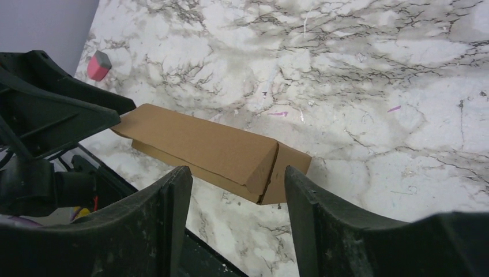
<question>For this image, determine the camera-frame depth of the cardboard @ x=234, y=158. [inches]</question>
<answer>7.9 in</answer>
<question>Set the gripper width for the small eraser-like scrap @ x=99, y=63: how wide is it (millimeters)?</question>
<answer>45 mm</answer>
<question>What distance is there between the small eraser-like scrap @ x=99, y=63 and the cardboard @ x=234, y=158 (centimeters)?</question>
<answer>44.3 cm</answer>
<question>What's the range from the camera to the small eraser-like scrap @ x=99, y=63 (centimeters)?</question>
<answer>49.6 cm</answer>
